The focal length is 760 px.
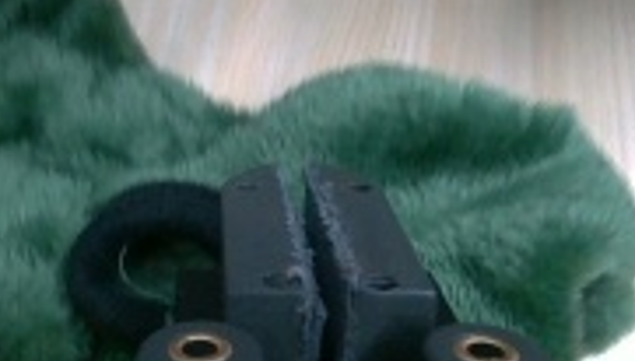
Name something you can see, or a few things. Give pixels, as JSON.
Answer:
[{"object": "black cuff ring", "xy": [142, 264]}]

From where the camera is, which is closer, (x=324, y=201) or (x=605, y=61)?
(x=324, y=201)

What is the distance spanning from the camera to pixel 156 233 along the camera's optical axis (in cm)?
10.4

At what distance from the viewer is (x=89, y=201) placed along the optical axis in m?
0.109

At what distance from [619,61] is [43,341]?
18.0cm

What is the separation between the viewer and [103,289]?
0.316 ft

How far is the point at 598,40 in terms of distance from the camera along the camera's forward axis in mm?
223

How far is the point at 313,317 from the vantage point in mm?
82

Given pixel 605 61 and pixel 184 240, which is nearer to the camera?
pixel 184 240

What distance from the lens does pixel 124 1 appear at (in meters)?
0.196

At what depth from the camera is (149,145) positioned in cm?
12.4

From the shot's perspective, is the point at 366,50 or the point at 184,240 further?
the point at 366,50

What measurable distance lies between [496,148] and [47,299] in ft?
0.220

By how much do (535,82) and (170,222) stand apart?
0.442 feet

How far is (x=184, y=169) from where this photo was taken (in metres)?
0.120

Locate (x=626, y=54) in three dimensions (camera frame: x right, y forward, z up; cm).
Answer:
(8.4, 22.2, 3.5)

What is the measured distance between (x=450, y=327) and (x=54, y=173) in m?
0.066

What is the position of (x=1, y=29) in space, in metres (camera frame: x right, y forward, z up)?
(-0.055, 0.128, 0.026)
